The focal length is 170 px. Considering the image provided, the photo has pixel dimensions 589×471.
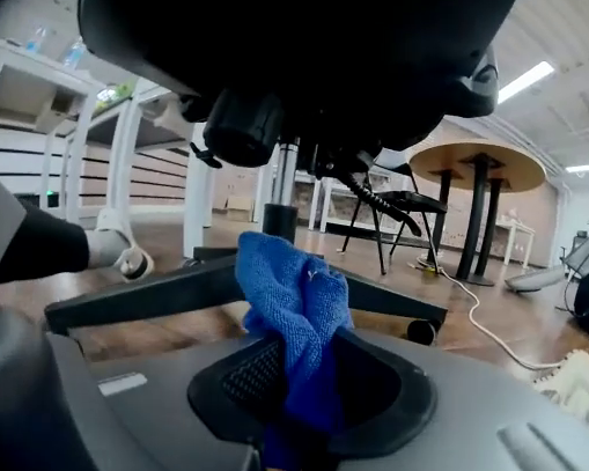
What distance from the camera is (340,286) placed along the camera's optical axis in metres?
0.105

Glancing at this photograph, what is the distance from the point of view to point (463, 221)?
2250 mm

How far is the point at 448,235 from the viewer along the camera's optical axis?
237.1 centimetres

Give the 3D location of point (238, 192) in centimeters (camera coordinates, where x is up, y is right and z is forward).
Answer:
(72.5, -94.4, 289.8)

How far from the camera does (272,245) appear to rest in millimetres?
120

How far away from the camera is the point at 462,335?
0.956 feet

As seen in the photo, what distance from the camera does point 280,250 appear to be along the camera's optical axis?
0.389 feet

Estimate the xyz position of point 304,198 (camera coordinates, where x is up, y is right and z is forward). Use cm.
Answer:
(58.5, 16.0, 272.2)

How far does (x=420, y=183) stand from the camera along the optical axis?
2.223 metres

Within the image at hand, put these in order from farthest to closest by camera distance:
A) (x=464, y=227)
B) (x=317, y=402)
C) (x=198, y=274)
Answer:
(x=464, y=227) → (x=198, y=274) → (x=317, y=402)

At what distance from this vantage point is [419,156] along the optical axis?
0.937 m

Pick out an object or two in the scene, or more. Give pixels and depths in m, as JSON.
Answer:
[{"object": "cloth", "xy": [293, 299], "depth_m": 0.101}]

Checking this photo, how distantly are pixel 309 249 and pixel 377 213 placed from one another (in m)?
1.961

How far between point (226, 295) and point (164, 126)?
104.9 cm

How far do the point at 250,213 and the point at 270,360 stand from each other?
7.463 ft

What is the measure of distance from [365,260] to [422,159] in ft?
2.640

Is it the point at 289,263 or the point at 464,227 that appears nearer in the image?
the point at 289,263

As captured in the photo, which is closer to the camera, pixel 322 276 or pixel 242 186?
pixel 322 276
